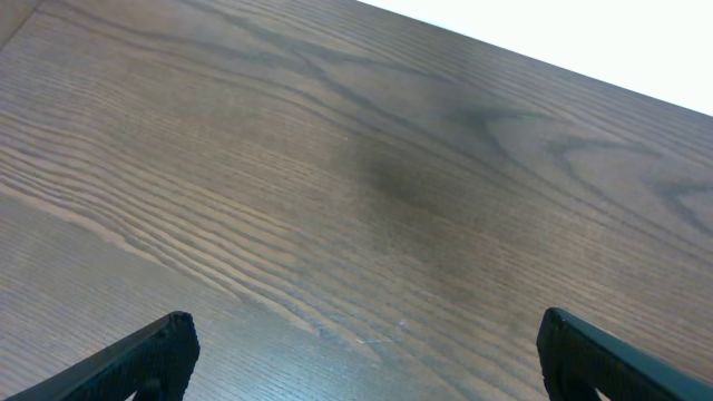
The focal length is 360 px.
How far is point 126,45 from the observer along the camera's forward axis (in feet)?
1.33

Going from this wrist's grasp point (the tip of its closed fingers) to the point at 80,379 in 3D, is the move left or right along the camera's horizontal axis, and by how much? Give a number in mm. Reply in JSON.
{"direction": "left", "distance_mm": 47}

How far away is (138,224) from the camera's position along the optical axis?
0.34m

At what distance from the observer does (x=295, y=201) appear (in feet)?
1.15

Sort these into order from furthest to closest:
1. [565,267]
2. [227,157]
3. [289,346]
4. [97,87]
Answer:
[97,87]
[227,157]
[565,267]
[289,346]

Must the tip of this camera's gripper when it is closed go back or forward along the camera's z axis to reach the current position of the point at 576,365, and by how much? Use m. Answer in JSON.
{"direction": "back", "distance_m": 0.017}

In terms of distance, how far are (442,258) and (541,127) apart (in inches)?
6.95

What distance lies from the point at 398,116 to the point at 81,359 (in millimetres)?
365

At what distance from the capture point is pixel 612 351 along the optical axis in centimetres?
6.8

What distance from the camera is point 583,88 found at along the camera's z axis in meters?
0.39

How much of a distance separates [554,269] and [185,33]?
0.46 meters

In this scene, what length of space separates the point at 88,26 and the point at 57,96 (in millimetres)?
94

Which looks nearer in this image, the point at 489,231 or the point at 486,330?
the point at 486,330

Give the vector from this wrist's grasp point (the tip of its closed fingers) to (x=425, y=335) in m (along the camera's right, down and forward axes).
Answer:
(0.058, 0.083, 0.218)

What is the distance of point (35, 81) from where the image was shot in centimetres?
39.0

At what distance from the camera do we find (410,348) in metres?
0.31

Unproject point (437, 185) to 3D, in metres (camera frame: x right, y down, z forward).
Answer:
(0.076, -0.016, 0.355)

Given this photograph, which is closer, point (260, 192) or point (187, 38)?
point (260, 192)

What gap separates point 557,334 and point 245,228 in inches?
11.78

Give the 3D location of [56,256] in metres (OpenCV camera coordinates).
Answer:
(-0.283, 0.052, 0.334)

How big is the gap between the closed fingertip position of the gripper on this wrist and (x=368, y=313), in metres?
0.23

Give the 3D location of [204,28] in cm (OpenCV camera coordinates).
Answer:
(-17.7, -19.8, 41.1)

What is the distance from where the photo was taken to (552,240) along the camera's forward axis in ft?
1.11

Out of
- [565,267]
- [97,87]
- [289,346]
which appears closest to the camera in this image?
[289,346]

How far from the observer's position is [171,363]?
0.09m

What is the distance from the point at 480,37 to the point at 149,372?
0.44 meters

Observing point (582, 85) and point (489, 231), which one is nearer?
point (489, 231)
